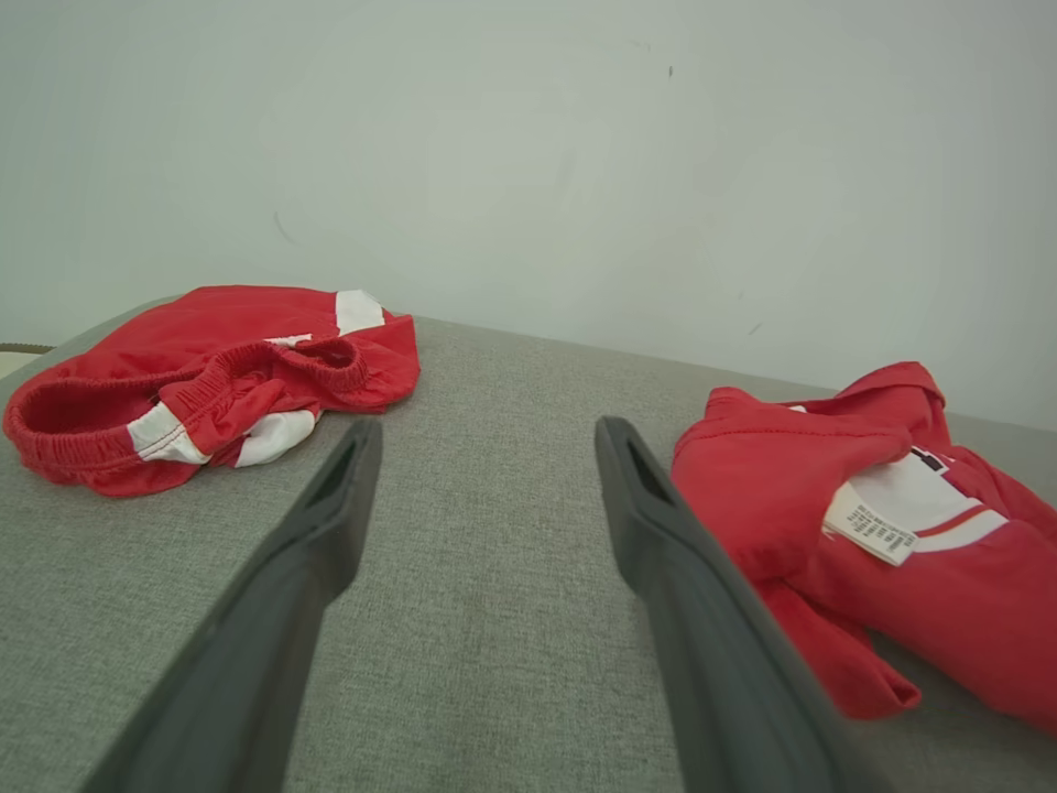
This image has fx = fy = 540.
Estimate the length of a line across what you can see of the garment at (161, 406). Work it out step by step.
Physical size: about 23.9 cm
Opposite edges: (26, 465), (383, 310)
Apparent size = sqrt((383 - 26)^2 + (465 - 310)^2) = 389 px
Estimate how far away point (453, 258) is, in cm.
60.4
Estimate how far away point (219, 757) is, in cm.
5.2
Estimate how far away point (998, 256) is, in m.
0.556
